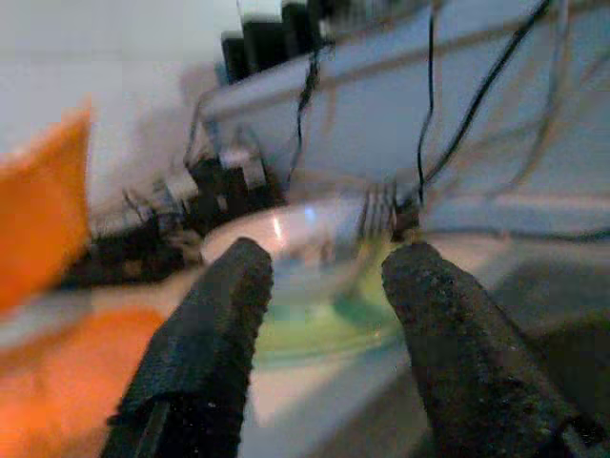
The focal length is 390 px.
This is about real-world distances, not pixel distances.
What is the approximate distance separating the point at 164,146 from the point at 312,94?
348 mm

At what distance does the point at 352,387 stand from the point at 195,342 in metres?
0.183

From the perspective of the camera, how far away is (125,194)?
2.295 ft

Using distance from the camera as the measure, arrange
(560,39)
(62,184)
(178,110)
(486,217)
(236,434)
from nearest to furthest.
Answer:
(236,434) < (62,184) < (560,39) < (486,217) < (178,110)

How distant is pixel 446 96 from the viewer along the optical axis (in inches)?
15.48

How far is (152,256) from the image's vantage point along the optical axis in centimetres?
47.3

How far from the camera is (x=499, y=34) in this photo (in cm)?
33.8

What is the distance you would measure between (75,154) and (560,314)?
12.60 inches

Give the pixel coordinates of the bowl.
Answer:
(305,239)

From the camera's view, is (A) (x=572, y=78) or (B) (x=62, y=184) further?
(A) (x=572, y=78)

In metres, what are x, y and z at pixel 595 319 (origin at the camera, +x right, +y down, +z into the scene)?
(0.190, 0.060, 0.247)

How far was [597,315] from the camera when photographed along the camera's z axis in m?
0.249

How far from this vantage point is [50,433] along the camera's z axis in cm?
22.2

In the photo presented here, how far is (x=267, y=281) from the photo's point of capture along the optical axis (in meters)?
0.098

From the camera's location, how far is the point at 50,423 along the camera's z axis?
0.760ft

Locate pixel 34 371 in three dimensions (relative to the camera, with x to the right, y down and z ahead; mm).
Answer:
(-208, 111, 294)

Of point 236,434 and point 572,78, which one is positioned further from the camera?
point 572,78

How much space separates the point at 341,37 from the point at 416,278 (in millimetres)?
430
